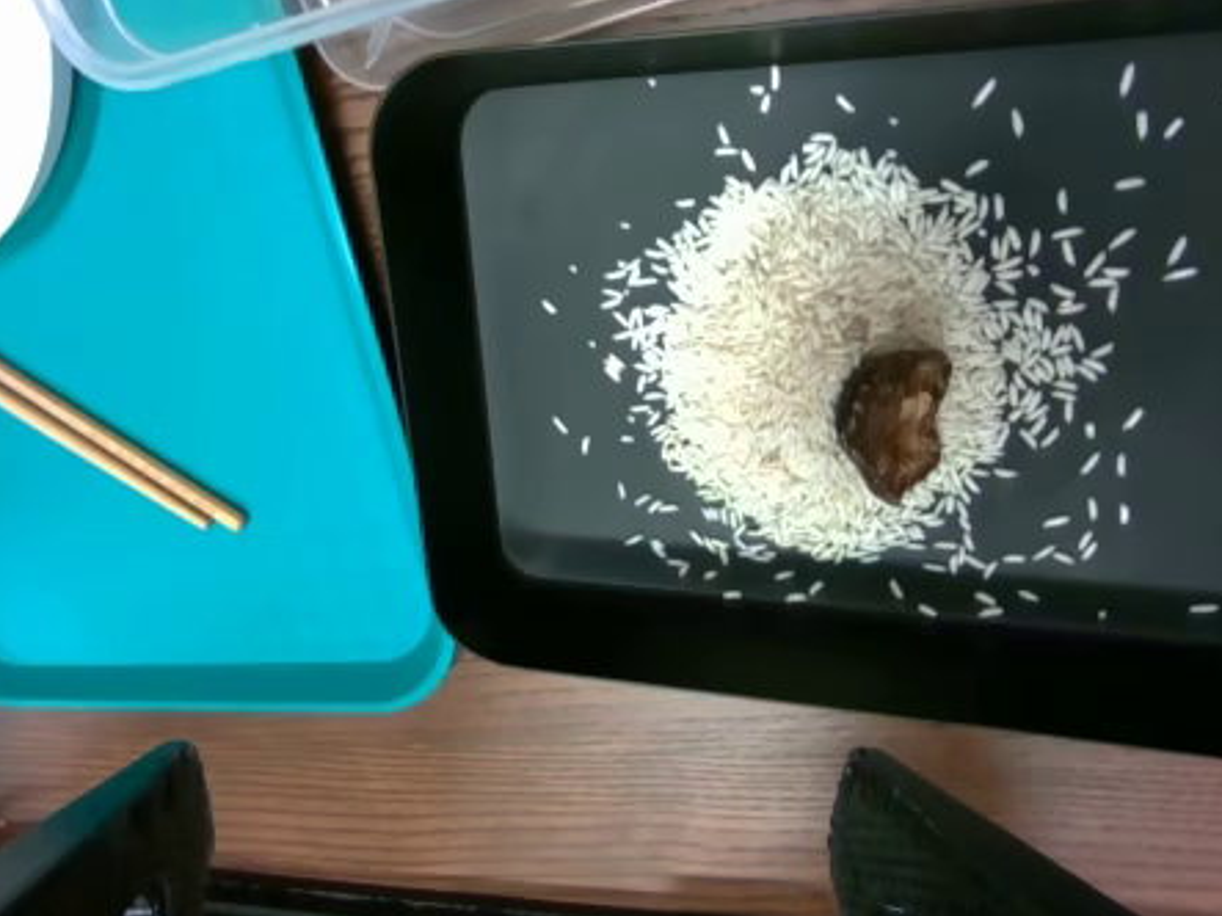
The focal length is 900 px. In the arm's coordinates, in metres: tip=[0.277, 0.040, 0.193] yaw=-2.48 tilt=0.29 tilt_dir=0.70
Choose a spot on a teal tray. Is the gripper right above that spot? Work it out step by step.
Teal tray: pixel (166, 293)
Spot straight below the gripper: (715, 309)
Gap right in the image ≈ -0.198 m
Gap up in the image ≈ -0.010 m
Image right, in the arm's axes = (cos(yaw), sin(yaw)) = (cos(-2.48), sin(-2.48)) = (-0.789, -0.614)
Image up, in the arm's axes = (-sin(yaw), cos(yaw)) = (0.614, -0.789)
Move = gap right × image right + gap up × image up = -0.198 × (-0.789, -0.614) + (-0.010) × (0.614, -0.789) = (0.150, 0.129) m
Target = tip + move = (0.277, 0.040) + (0.150, 0.129) = (0.427, 0.169) m
Distance to move = √(0.150² + 0.129²) = 0.198 m
Lined up (within 0.02 m)? 0.198 ≥ 0.02, so no
